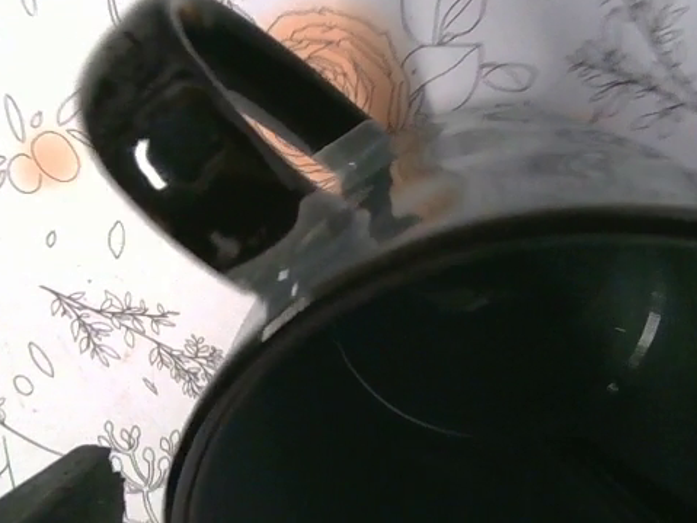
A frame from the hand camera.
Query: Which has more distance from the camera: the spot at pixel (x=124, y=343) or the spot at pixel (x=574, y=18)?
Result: The spot at pixel (x=124, y=343).
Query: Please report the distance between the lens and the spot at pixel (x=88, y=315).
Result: Approximately 16.3cm.
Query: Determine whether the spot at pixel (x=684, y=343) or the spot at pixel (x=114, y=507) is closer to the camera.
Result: The spot at pixel (x=114, y=507).
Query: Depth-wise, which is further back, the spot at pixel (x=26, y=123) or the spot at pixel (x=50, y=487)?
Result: The spot at pixel (x=26, y=123).
